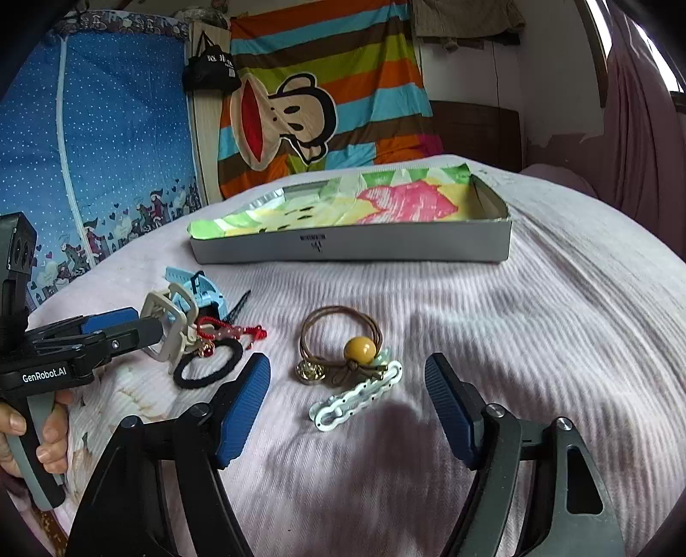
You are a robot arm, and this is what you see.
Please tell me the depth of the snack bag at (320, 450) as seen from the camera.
I can't spot any snack bag.

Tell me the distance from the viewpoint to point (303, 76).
Approximately 49.9 in

